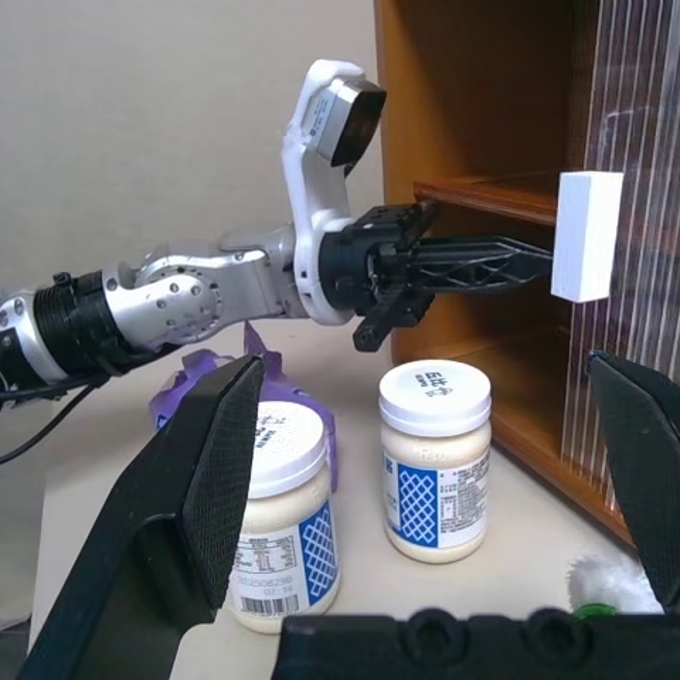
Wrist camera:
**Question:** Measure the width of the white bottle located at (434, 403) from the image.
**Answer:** approximately 5.2 centimeters

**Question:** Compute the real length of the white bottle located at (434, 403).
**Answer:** approximately 10.5 centimeters

